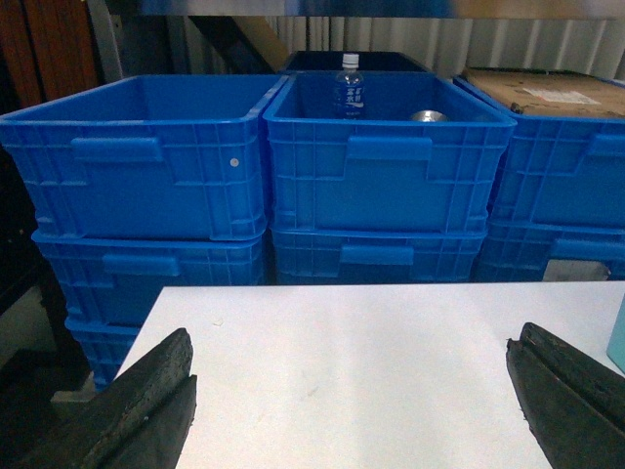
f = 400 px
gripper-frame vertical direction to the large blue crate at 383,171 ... down
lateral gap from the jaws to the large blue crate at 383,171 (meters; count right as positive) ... 0.075
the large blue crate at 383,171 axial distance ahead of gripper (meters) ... 0.416
